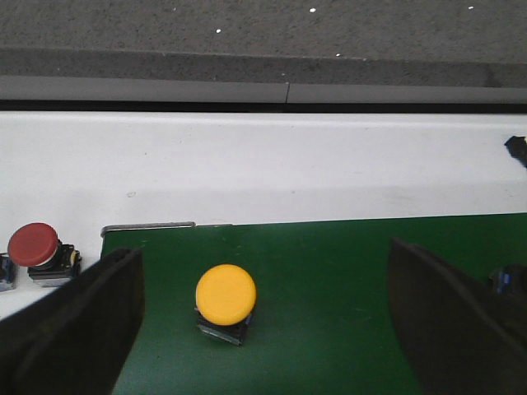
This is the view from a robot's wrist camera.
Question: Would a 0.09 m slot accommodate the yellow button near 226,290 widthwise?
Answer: Yep.

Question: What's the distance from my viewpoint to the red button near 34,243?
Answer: Roughly 0.33 m.

